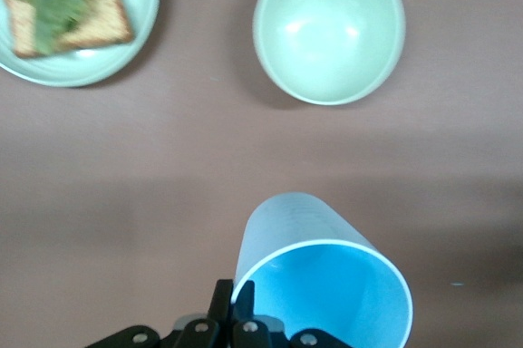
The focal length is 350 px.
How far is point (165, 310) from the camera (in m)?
0.421
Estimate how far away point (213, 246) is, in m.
0.409
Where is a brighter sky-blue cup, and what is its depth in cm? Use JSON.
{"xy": [295, 231], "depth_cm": 14.2}
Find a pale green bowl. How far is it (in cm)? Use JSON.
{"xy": [330, 27], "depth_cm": 36.1}
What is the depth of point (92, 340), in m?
0.424
